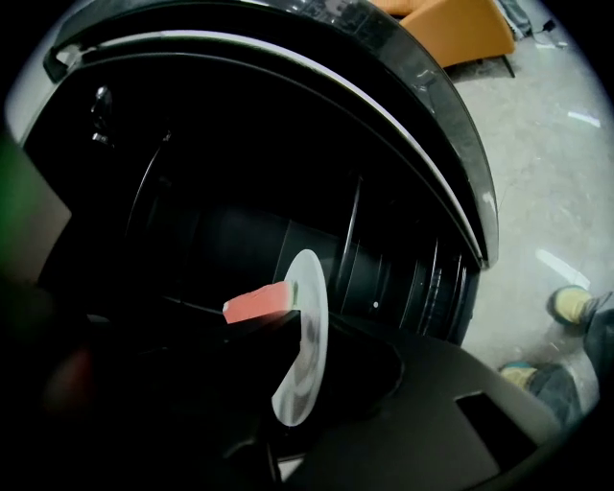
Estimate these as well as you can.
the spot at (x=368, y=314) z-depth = 445 mm.
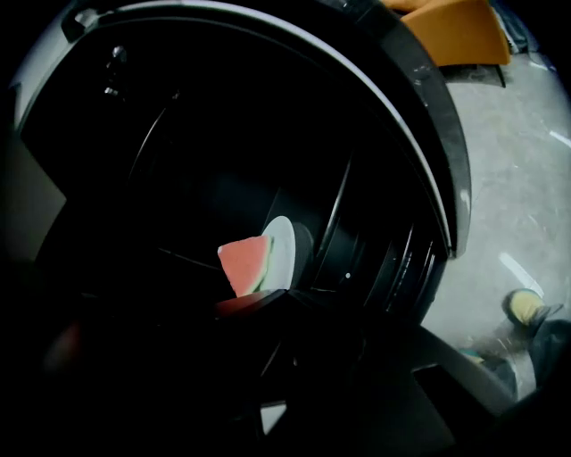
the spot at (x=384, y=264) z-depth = 416 mm.
